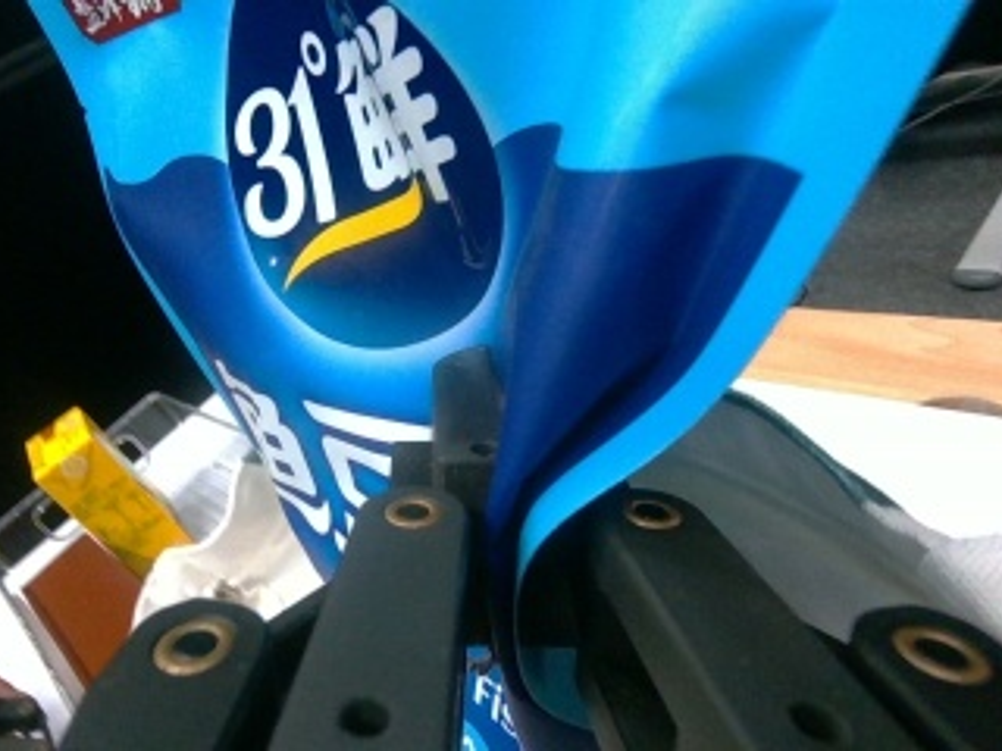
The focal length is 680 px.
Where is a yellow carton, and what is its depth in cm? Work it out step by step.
Pixel: (82, 470)
Edge pixels: (79, 517), (133, 470)
Size in the image = √((133 - 79)² + (517 - 470)²) = 72 px
Physical size ≈ 4.2 cm
Distance from the camera = focal length × physical size / size in the image = 680 × 4.2 / 72 = 39.7 cm
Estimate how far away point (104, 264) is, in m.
1.159
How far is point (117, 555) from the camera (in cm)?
43.8
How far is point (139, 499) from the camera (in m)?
0.438
